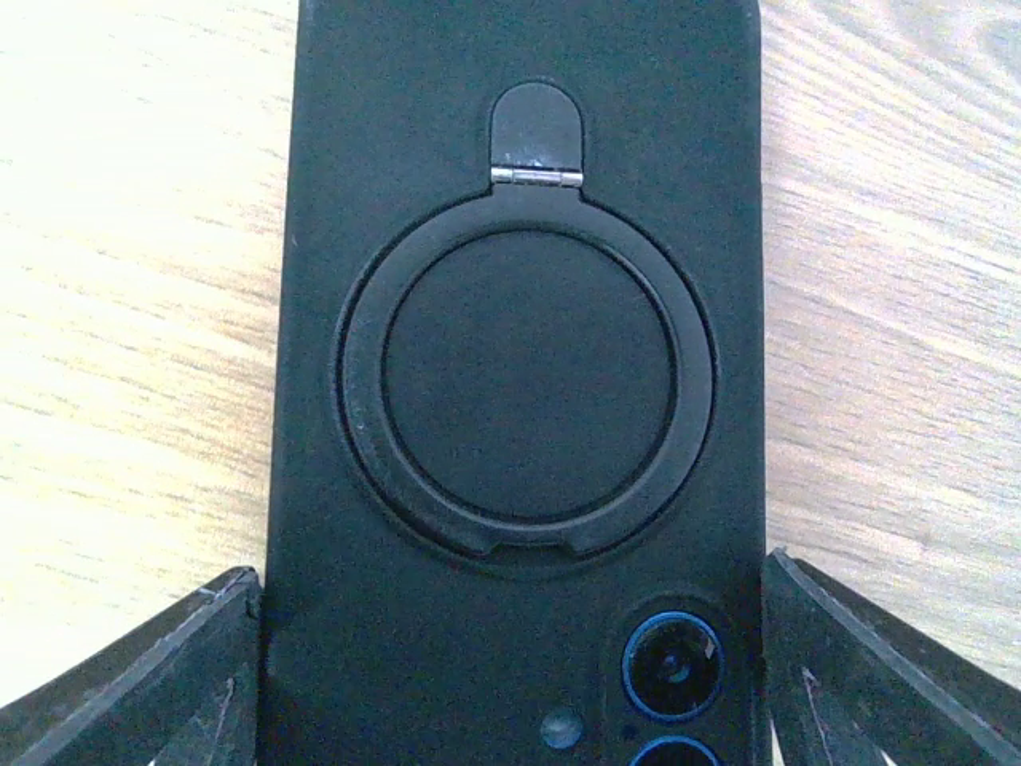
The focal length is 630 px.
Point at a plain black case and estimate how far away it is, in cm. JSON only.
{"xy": [412, 653], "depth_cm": 8.3}
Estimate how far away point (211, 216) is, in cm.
10.4
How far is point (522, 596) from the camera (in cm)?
8.5
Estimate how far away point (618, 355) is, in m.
0.089
